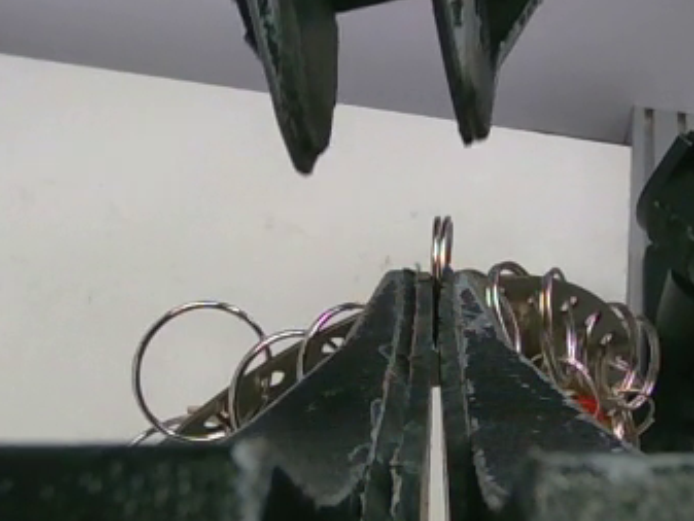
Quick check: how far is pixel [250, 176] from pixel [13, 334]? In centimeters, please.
around 21.0 cm
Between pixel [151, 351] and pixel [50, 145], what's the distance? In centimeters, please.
around 25.9 cm
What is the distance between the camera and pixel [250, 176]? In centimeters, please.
around 69.9 cm
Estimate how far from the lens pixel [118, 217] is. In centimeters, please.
around 66.1 cm
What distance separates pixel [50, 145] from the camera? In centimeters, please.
around 73.7 cm
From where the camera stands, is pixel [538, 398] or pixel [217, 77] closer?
pixel [538, 398]
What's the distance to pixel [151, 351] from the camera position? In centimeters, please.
around 55.9 cm
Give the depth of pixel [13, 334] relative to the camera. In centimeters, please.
around 57.3 cm
